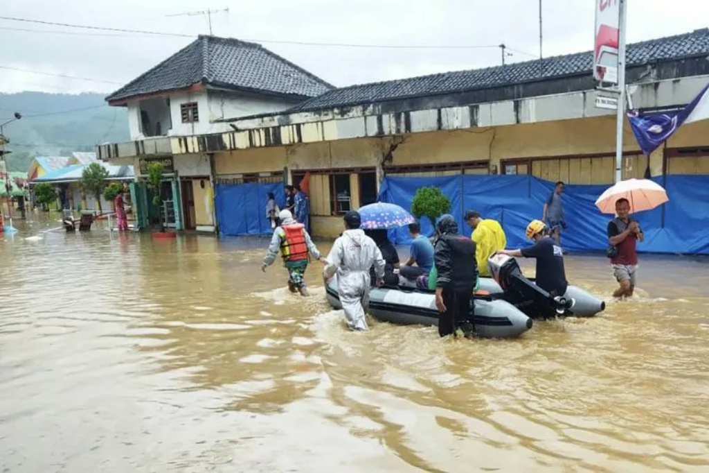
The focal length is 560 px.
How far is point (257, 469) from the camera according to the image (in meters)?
3.76

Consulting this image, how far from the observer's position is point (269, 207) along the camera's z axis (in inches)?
733

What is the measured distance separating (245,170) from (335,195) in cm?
446

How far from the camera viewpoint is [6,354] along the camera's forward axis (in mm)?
6703

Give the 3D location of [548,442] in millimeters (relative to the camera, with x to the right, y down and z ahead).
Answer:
(1357, 1440, 3920)

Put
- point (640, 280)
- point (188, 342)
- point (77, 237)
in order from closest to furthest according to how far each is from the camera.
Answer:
point (188, 342) < point (640, 280) < point (77, 237)

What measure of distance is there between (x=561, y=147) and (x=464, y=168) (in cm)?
255

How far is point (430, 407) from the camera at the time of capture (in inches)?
183

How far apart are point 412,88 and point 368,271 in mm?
12246

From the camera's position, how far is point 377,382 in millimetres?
5293

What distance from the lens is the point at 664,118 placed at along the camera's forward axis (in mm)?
10156

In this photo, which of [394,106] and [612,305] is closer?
[612,305]

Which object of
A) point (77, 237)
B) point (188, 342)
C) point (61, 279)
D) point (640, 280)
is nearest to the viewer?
point (188, 342)

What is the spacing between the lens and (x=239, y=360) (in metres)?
6.13

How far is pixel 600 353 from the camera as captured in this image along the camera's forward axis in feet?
19.0

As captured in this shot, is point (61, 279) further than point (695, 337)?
Yes

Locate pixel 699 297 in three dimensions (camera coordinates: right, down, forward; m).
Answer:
(4.91, 0.86, 7.97)

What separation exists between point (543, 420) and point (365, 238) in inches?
133

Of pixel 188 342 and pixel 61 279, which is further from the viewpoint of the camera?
pixel 61 279

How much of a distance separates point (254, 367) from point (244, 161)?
50.1ft

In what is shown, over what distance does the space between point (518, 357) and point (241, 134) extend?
1416 cm

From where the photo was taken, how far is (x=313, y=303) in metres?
8.80

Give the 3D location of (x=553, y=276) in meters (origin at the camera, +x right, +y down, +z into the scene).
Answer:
(2.37, 0.47, 6.66)
